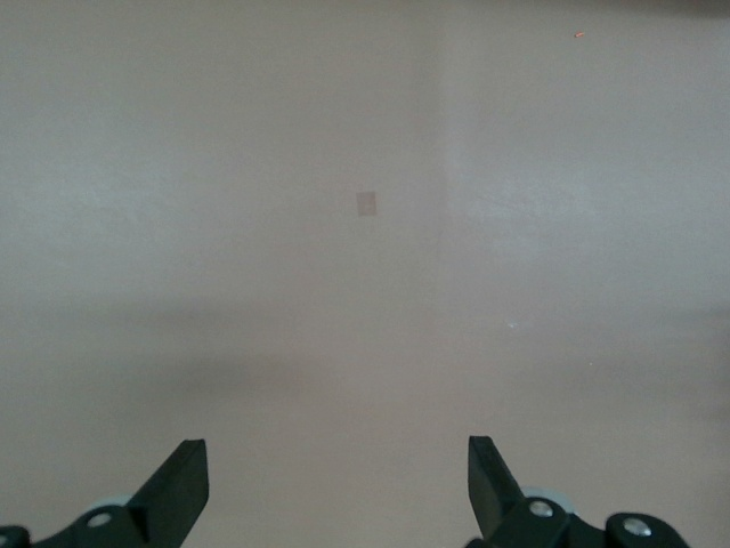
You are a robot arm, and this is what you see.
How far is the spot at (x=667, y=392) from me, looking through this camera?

Depth: 0.590 m.

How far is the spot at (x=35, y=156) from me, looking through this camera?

Depth: 0.541 m.

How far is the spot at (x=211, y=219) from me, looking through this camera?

Depth: 0.555 m.

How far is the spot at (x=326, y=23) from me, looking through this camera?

Depth: 0.538 m.

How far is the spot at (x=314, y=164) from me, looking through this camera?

Depth: 0.553 m.

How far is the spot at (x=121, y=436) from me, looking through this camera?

Depth: 0.574 m.

